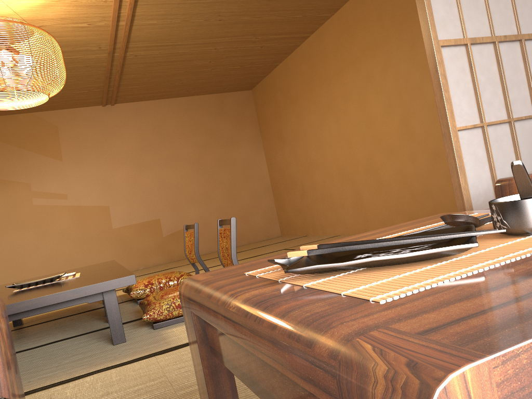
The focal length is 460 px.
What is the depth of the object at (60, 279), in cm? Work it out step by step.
Edge pixels: (14, 289), (80, 273)
True size: about 46.9 cm
Size in the image = sqrt((80 - 14)^2 + (289 - 273)^2) = 68 px
Distance from the camera = focal length * true size / size in the image = 460 * 46.9 / 68 = 317.3 cm
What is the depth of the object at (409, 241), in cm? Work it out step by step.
Edge pixels: (288, 252), (505, 229)
True size: about 22.5 cm
Size in the image = sqrt((505 - 288)^2 + (252 - 229)^2) = 218 px
Distance from the camera = focal length * true size / size in the image = 460 * 22.5 / 218 = 47.5 cm
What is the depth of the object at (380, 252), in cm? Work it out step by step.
Edge pixels: (285, 269), (476, 238)
True size: about 20.2 cm
Size in the image = sqrt((476 - 285)^2 + (269 - 238)^2) = 193 px
Distance from the camera = focal length * true size / size in the image = 460 * 20.2 / 193 = 48.1 cm
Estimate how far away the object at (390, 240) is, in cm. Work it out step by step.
Edge pixels: (301, 249), (504, 229)
True size: about 22.1 cm
Size in the image = sqrt((504 - 301)^2 + (249 - 229)^2) = 204 px
Distance from the camera = focal length * true size / size in the image = 460 * 22.1 / 204 = 49.8 cm
